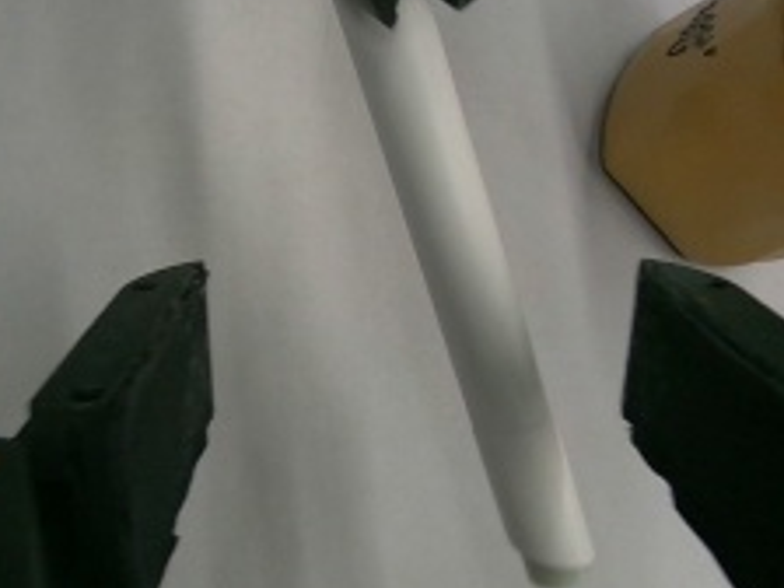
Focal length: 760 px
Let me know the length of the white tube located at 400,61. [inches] approximately 3.4 inches
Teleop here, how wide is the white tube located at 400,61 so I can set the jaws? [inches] approximately 0.4 inches
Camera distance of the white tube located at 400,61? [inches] approximately 4.0 inches
